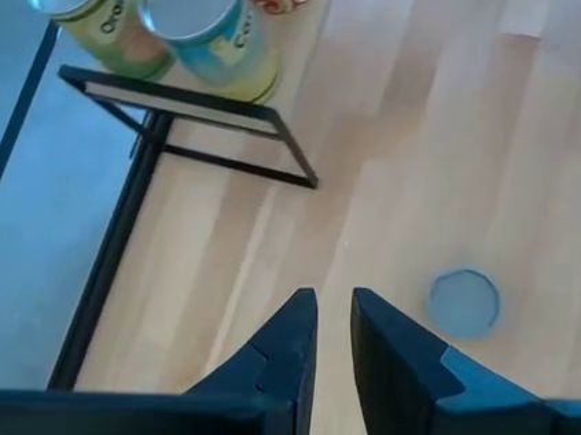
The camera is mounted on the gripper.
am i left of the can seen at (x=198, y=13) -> no
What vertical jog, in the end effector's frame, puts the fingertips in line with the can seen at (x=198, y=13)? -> up 8.9 cm
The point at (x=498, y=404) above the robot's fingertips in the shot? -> no
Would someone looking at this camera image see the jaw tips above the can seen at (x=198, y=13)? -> no
